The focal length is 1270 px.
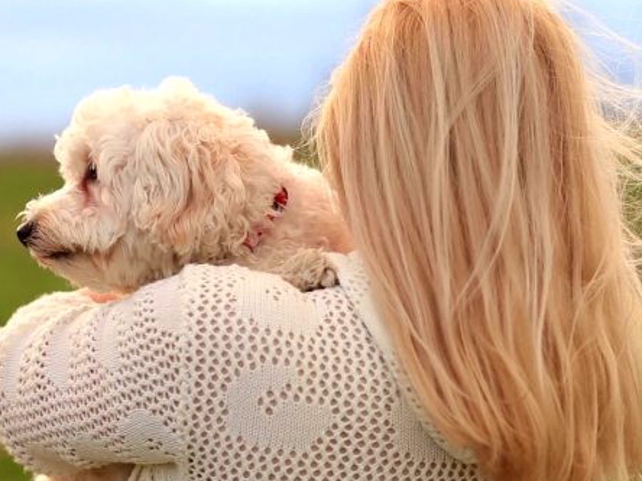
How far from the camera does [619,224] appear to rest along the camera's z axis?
2.38m

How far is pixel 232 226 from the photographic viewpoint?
2.85 m

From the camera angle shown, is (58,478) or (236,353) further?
(58,478)

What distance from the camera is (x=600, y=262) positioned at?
2.29 metres

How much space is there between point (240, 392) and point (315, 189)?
37.3 inches

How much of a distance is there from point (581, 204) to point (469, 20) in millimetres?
393

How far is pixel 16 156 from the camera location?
1656cm

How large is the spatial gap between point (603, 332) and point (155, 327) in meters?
0.80

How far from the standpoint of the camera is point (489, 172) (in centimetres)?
224

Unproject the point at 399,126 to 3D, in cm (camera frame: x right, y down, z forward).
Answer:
(14, -20, 224)

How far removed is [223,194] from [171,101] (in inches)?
10.9

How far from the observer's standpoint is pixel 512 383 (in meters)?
2.17

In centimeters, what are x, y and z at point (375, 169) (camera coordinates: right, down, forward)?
(10, -13, 226)

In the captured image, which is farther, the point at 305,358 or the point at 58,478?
the point at 58,478

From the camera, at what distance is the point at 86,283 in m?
3.02

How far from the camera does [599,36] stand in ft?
8.12

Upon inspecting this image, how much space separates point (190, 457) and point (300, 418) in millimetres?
199

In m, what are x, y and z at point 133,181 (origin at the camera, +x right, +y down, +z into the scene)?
(-0.43, -0.14, 2.93)

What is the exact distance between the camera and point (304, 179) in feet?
9.83

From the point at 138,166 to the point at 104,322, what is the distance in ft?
2.54
